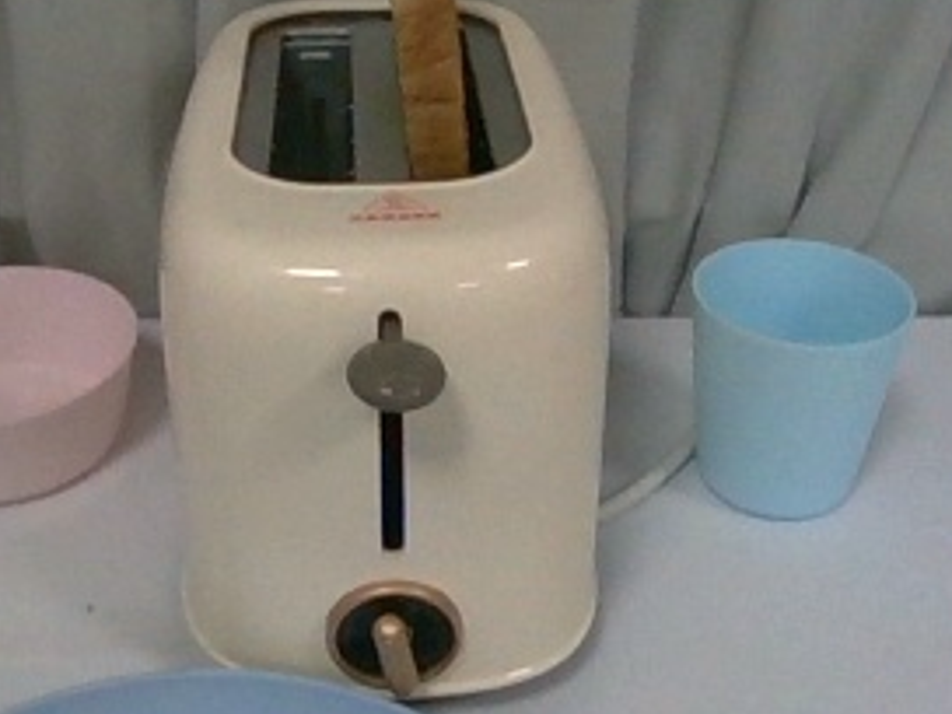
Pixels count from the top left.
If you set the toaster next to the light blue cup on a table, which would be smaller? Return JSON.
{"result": "light blue cup"}

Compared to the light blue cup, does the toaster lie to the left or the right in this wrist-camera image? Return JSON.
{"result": "left"}

